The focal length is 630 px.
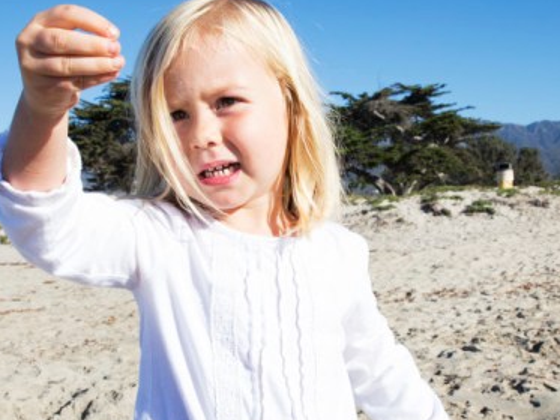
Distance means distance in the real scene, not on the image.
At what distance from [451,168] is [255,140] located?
2987 centimetres

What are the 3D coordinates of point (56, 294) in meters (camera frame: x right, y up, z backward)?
(-3.74, -1.43, -10.83)

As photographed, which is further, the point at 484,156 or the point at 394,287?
the point at 484,156

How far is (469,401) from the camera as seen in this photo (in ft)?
13.1

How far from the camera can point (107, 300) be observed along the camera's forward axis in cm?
970

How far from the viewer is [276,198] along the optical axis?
1.53m

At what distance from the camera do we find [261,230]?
1442 mm

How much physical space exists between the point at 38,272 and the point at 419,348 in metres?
11.3

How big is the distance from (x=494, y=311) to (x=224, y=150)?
6164 millimetres

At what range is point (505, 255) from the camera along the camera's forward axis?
37.5ft

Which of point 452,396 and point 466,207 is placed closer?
point 452,396

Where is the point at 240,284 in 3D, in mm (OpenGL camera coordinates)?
(-78, -150, -1278)

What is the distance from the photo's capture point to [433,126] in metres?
32.0

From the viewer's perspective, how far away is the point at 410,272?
10531 mm

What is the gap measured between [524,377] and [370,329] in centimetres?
331

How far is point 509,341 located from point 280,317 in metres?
4.70

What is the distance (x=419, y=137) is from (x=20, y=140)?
3279cm

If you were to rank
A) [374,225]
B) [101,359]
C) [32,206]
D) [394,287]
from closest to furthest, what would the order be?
[32,206] < [101,359] < [394,287] < [374,225]

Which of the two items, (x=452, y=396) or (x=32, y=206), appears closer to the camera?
(x=32, y=206)

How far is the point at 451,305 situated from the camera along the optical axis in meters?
7.37

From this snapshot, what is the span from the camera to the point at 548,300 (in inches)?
281

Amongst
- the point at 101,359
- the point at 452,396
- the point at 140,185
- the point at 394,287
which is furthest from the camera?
the point at 394,287

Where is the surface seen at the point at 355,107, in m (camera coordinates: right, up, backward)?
(4.03, 5.50, -33.66)
